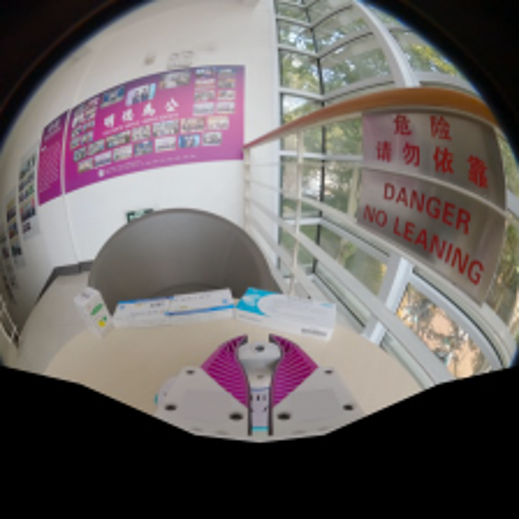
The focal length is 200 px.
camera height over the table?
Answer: 23.4 centimeters
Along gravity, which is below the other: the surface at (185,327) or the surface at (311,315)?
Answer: the surface at (185,327)
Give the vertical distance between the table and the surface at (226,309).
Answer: 1.8 centimeters
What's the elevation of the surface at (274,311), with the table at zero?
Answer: 2.3 centimeters
